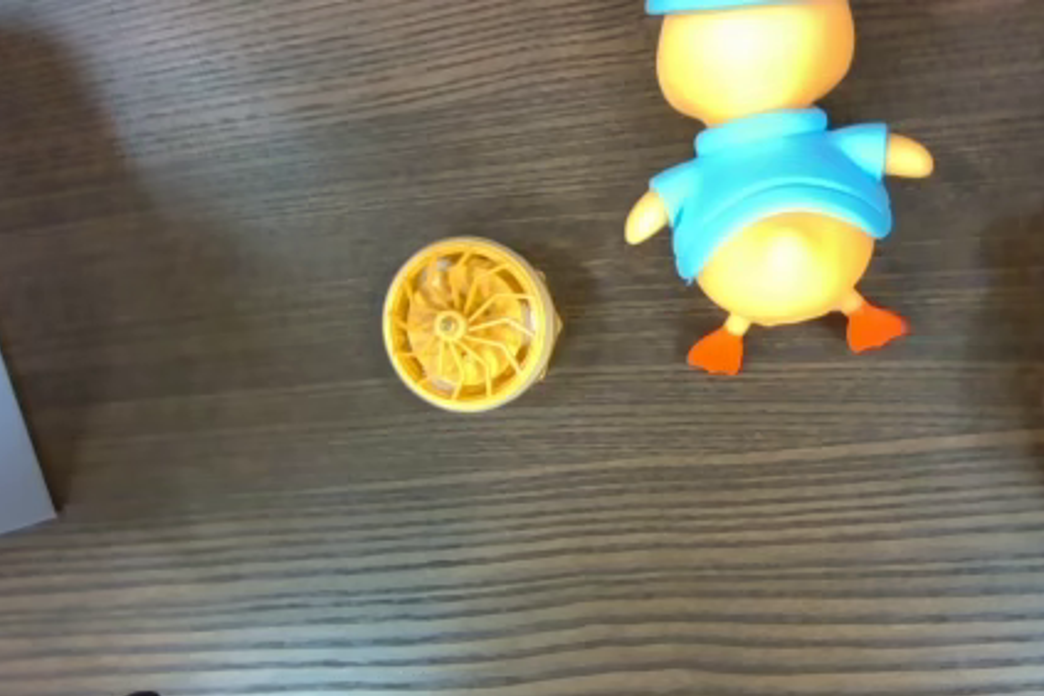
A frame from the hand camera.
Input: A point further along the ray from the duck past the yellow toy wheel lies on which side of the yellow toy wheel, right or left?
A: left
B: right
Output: A
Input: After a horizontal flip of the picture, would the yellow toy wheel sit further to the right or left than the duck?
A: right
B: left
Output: A
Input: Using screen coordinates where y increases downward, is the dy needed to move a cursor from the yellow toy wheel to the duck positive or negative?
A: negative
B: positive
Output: A
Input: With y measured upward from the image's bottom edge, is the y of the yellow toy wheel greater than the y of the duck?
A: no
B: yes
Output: A
